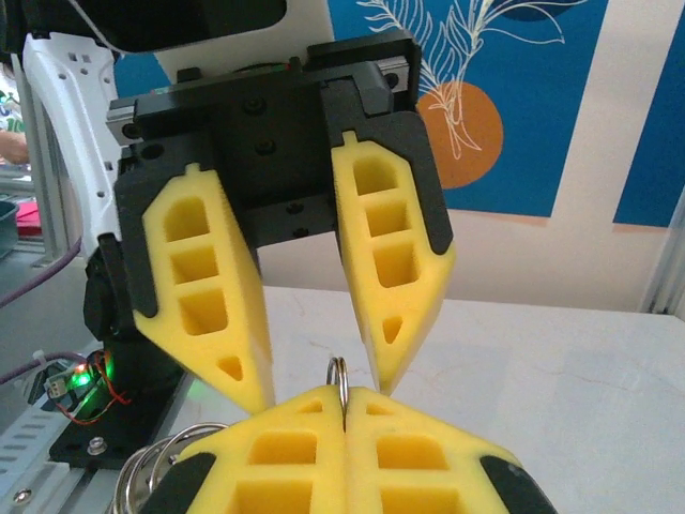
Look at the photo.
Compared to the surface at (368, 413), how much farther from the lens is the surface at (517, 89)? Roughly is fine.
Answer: ~533 mm
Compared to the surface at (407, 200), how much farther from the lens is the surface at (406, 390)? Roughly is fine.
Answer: ~332 mm
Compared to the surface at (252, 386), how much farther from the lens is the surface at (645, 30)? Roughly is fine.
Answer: ~494 mm
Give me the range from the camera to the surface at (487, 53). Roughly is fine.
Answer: ~592 mm
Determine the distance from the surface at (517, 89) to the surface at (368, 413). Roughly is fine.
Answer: ~651 mm
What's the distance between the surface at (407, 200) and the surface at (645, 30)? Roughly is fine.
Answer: ~705 mm
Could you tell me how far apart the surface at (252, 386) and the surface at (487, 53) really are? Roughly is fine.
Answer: ~633 mm
